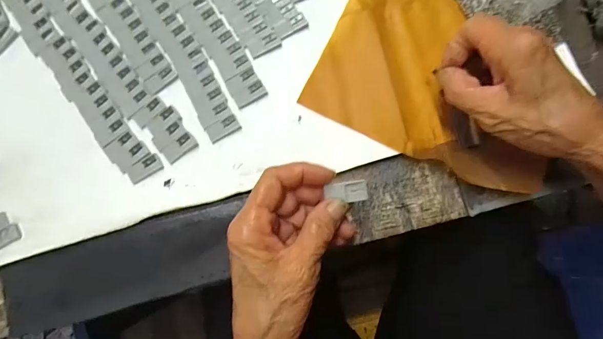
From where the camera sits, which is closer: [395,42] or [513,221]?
[395,42]

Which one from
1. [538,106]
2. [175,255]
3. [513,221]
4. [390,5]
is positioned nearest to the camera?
[538,106]

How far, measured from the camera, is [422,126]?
11.18 inches

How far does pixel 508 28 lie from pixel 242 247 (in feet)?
0.671

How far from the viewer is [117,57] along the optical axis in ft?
0.986

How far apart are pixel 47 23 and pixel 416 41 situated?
1.058 feet

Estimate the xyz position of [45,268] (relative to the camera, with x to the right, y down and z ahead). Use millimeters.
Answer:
(-190, 73, 261)

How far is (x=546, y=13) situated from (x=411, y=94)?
13.1 cm

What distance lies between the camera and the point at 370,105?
0.924 feet

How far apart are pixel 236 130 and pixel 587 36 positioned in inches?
12.19

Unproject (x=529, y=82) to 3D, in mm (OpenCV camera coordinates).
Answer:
(132, -51, 203)

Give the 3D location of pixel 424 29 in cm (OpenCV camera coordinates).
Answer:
(10.7, -12.2, 30.4)

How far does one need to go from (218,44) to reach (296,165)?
0.150 meters

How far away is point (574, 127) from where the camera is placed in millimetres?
200

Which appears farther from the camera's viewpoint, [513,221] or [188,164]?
[513,221]

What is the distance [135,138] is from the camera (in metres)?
0.288

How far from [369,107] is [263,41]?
4.25 inches

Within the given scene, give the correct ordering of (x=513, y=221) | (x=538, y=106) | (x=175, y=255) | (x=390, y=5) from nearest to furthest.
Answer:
(x=538, y=106)
(x=175, y=255)
(x=390, y=5)
(x=513, y=221)

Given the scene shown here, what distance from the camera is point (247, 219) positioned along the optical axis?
0.674 ft

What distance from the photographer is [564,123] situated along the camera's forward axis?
201mm

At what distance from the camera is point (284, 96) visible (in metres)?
0.290

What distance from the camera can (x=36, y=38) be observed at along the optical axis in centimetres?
30.6

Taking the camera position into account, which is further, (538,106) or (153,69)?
(153,69)
